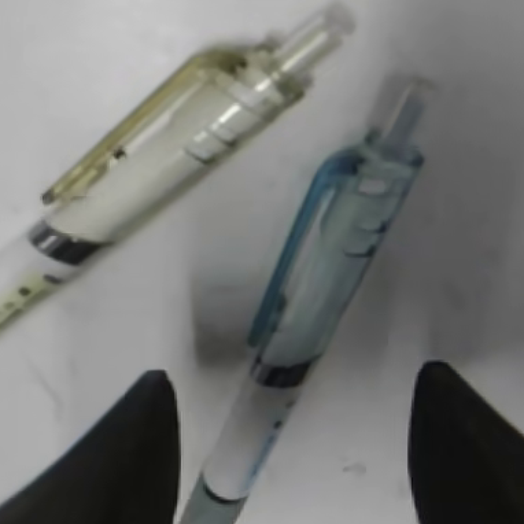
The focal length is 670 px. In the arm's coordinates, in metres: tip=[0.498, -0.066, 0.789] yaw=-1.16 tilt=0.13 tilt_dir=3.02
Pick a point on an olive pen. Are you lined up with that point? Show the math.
Olive pen: pixel (124, 179)
Going straight down, the gripper lands at: (298, 386)
Error right in the image ≈ -0.029 m
Error up in the image ≈ 0.040 m
Image right, in the arm's axes = (cos(yaw), sin(yaw)) = (cos(-1.16), sin(-1.16)) = (0.399, -0.917)
Image up, in the arm's axes = (-sin(yaw), cos(yaw)) = (0.917, 0.399)
Move = error right × image right + error up × image up = -0.029 × (0.399, -0.917) + 0.040 × (0.917, 0.399) = (0.025, 0.043) m
Goal = tip + move = (0.498, -0.066) + (0.025, 0.043) = (0.523, -0.023) m
Length of the move = √(0.025² + 0.043²) = 0.050 m
Lined up (within 0.02 m)? 0.050 ≥ 0.02, so no
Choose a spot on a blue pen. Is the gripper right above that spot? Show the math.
Blue pen: pixel (314, 303)
Going straight down, the gripper lands at: (298, 386)
Error right in the image ≈ 0.003 m
Error up in the image ≈ 0.016 m
Image right, in the arm's axes = (cos(yaw), sin(yaw)) = (cos(-1.16), sin(-1.16)) = (0.399, -0.917)
Image up, in the arm's axes = (-sin(yaw), cos(yaw)) = (0.917, 0.399)
Move = error right × image right + error up × image up = 0.003 × (0.399, -0.917) + 0.016 × (0.917, 0.399) = (0.016, 0.004) m
Goal = tip + move = (0.498, -0.066) + (0.016, 0.004) = (0.514, -0.062) m
Length of the move = √(0.016² + 0.004²) = 0.016 m
Lined up (within 0.02 m)? 0.016 < 0.02, so yes
